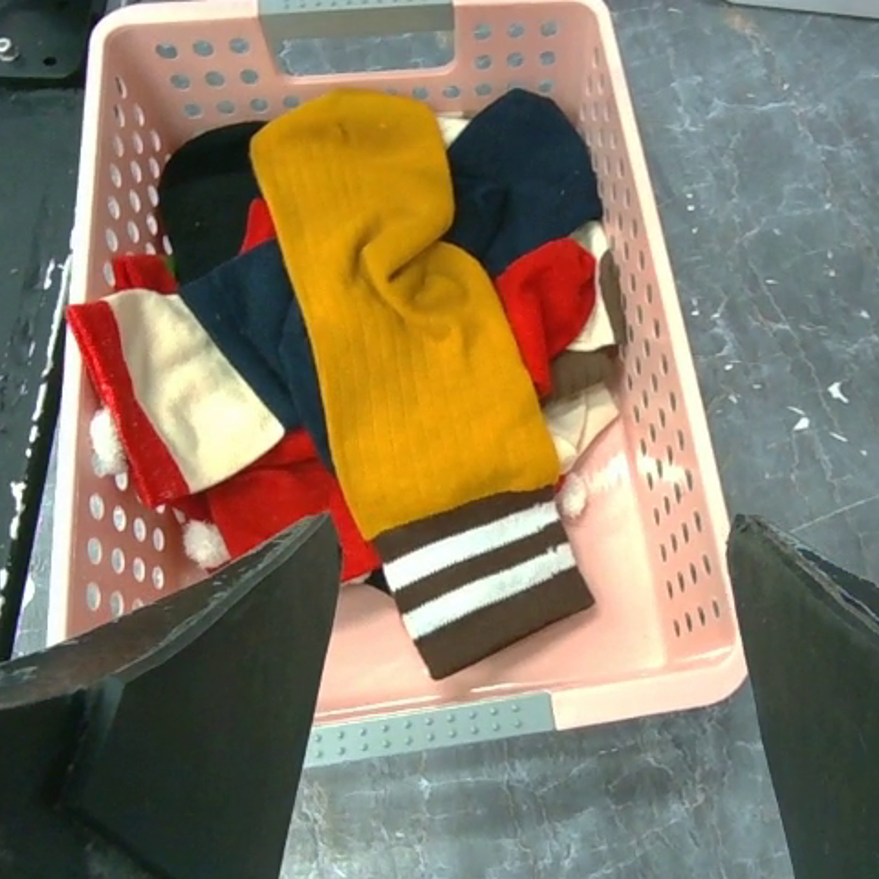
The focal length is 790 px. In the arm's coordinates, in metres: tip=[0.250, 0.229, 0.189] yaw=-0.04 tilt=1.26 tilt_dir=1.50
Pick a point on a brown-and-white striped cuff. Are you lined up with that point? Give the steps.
Brown-and-white striped cuff: pixel (484, 577)
Where the gripper would land if lowered straight down: (499, 641)
Gap right in the picture ≈ -0.006 m
Gap up in the picture ≈ 0.024 m
Picture right, in the arm's axes = (cos(yaw), sin(yaw)) = (cos(-0.04), sin(-0.04)) = (0.999, -0.040)
Picture up, in the arm's axes = (-sin(yaw), cos(yaw)) = (0.040, 0.999)
Move = gap right * picture right + gap up * picture up = -0.006 * (0.999, -0.040) + 0.024 * (0.040, 0.999) = (-0.005, 0.024) m
Target = tip + move = (0.250, 0.229) + (-0.005, 0.024) = (0.245, 0.253) m
Distance to move = sqrt((-0.005)^2 + 0.024^2) = 0.025 m
Lined up (within 0.02 m)? 0.025 >= 0.02, so no
